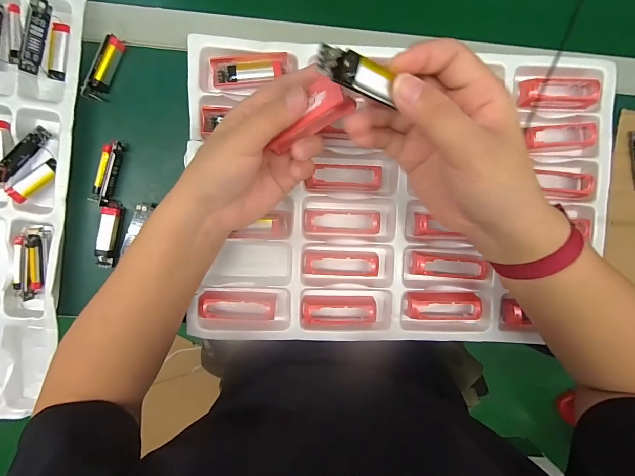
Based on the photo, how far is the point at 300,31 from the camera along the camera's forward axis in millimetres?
367

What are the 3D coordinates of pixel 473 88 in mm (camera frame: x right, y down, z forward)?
(97, -93, 213)

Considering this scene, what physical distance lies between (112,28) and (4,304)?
310 mm

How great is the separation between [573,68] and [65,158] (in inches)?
22.32

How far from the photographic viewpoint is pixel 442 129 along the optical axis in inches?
7.81

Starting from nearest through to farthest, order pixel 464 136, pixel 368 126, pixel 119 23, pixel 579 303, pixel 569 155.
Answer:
pixel 464 136, pixel 368 126, pixel 579 303, pixel 119 23, pixel 569 155

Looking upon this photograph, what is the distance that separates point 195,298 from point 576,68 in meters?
0.499

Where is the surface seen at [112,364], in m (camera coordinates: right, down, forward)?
(-0.184, 0.113, 0.307)

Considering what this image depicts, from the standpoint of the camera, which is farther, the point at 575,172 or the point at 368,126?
the point at 575,172

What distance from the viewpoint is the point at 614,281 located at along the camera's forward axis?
26.9 cm

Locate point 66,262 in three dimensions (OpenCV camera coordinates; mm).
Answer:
(-279, 27, 380)

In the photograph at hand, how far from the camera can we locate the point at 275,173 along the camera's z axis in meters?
0.294

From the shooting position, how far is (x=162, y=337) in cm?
33.0

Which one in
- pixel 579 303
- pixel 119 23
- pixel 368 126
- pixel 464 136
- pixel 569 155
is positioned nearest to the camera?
pixel 464 136

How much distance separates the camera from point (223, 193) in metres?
0.258

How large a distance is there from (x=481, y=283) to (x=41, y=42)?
0.522 meters

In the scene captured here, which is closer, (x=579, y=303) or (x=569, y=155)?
(x=579, y=303)

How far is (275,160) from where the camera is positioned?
11.48 inches

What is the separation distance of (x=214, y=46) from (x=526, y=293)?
14.97 inches

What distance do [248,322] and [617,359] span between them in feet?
1.083

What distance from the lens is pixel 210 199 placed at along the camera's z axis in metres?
0.260

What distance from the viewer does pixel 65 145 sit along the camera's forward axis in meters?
0.347

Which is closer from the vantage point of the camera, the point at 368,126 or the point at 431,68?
the point at 431,68
